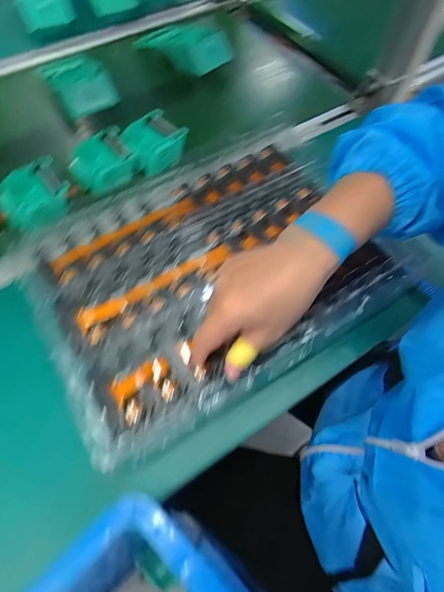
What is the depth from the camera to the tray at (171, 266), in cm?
40.1
